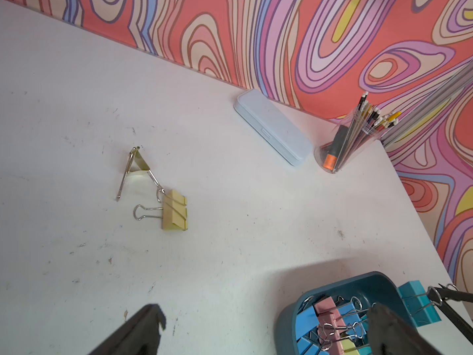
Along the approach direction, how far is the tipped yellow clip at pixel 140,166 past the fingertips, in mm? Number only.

244

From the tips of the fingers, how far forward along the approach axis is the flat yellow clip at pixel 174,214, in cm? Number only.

20.8

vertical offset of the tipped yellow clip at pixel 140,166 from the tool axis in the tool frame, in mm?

down: 27

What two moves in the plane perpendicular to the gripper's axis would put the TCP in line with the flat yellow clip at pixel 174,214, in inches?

left: 4.9 / down: 3.2

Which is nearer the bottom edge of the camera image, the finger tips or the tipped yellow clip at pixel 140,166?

The finger tips.

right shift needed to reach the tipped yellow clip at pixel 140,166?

No.

